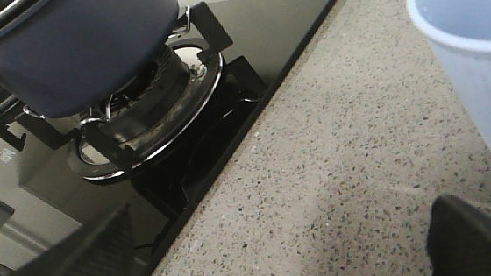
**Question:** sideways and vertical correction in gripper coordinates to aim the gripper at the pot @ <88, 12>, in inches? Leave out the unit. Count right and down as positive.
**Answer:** [-5.1, -1.3]

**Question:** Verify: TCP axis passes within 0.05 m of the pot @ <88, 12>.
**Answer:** no

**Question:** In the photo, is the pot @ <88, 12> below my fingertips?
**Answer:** no

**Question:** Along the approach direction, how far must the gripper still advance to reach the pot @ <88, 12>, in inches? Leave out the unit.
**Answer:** 7.9

